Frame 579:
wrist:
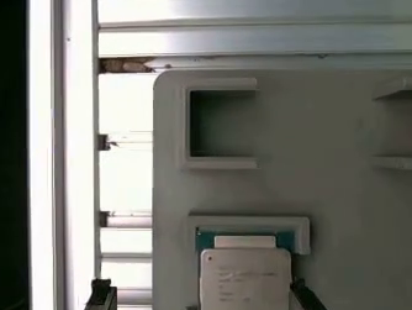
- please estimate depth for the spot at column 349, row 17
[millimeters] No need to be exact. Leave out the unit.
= 250
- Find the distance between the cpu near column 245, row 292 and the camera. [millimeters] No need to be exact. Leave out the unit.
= 232
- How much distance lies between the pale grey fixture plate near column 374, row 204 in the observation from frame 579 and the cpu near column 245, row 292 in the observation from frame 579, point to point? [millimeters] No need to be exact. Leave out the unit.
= 76
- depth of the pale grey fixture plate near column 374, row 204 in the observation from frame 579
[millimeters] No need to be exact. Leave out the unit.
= 245
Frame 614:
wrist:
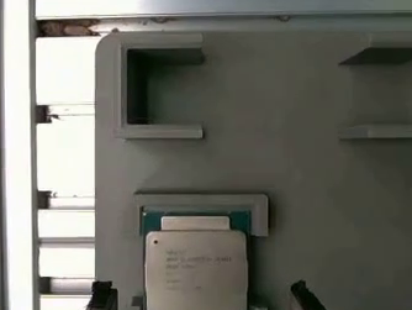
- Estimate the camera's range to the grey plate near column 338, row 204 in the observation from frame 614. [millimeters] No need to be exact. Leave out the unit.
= 220
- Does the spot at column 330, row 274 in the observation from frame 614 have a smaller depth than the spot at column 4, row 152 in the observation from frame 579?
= yes
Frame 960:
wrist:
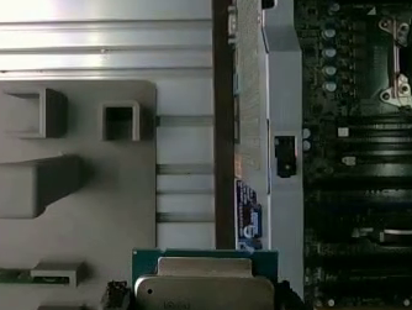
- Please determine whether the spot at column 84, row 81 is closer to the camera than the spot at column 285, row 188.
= no
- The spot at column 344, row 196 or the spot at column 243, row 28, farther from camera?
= spot at column 344, row 196
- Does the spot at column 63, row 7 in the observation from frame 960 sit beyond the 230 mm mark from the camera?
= yes
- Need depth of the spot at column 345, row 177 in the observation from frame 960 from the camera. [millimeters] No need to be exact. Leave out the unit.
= 387
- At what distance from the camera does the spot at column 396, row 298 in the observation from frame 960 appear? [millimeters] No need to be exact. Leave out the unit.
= 391
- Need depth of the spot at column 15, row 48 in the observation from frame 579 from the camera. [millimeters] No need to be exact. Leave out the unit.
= 1053
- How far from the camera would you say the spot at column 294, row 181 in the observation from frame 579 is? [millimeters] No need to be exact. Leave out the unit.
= 245
